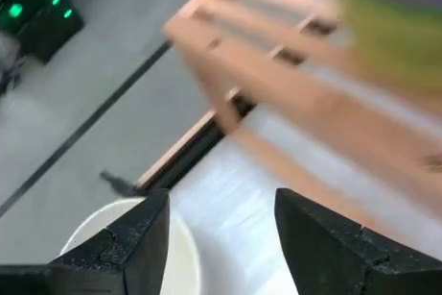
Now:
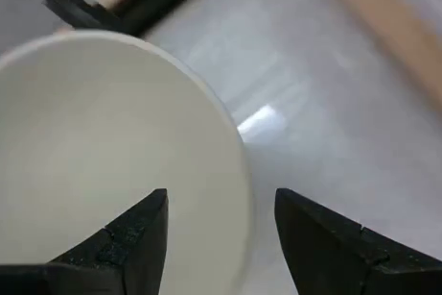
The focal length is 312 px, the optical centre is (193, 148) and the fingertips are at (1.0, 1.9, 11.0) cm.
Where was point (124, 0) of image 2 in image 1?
[150, 178]
